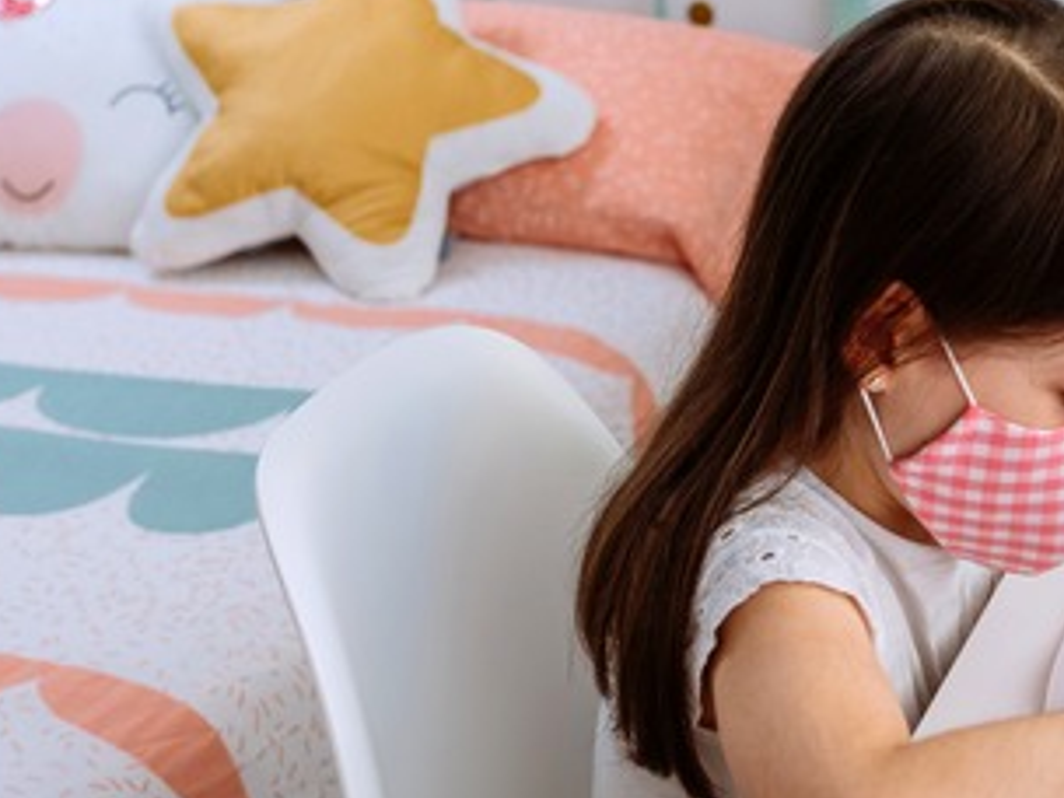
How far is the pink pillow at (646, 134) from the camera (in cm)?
232.4
